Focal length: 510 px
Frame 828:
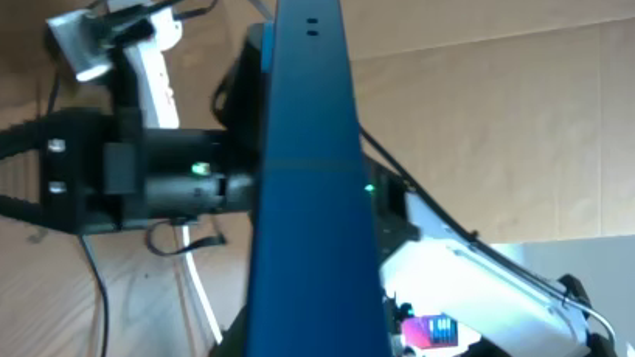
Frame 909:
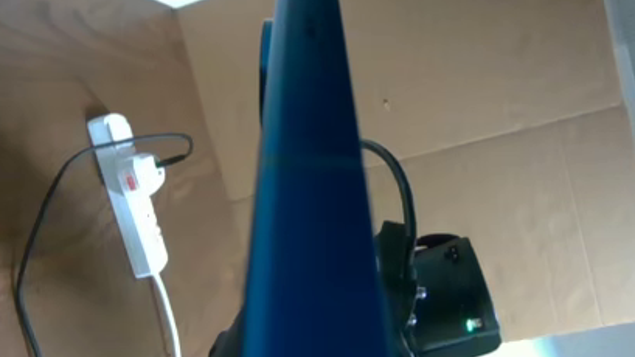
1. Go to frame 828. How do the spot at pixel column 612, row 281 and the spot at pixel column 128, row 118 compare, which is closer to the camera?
the spot at pixel column 128, row 118
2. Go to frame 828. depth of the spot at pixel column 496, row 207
101.1 centimeters
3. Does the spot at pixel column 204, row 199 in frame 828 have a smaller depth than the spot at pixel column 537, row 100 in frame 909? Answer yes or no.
yes
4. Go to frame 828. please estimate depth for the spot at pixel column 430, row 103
95.7 centimeters
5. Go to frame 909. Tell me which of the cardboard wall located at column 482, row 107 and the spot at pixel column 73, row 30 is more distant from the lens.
the cardboard wall located at column 482, row 107
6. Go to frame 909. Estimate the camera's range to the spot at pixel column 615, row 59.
90.6 centimeters
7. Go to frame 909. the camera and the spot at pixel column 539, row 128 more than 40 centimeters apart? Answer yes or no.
yes
